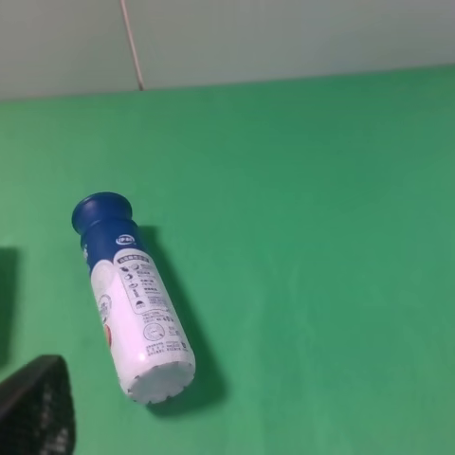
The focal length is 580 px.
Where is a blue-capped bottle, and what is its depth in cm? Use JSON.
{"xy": [134, 300], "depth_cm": 39.5}
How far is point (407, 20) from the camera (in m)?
0.645
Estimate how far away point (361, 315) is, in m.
0.444
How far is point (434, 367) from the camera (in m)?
0.413
